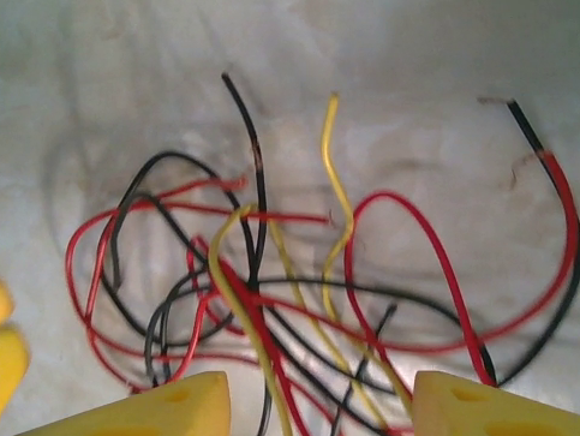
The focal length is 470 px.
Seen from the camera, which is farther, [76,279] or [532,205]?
[76,279]

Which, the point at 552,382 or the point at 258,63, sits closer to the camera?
the point at 552,382

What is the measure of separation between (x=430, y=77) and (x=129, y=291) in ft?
0.586

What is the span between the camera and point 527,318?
0.565 feet

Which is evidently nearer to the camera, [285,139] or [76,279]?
[285,139]

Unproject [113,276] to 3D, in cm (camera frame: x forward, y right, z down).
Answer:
(25.0, -9.1, 3.0)

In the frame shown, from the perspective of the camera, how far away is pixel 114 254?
9.59 inches

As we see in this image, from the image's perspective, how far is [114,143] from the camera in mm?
236

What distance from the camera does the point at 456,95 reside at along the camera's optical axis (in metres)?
0.170

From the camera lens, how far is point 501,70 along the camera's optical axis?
16.3 centimetres

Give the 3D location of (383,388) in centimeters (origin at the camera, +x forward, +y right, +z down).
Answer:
(19.8, 4.0, 7.2)

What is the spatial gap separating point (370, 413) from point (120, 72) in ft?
0.638

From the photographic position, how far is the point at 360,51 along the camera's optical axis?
0.182 m

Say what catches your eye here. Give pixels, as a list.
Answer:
- cables [296, 284]

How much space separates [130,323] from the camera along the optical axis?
0.811 feet

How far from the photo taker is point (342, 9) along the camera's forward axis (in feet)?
0.597

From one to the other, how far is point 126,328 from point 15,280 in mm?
81
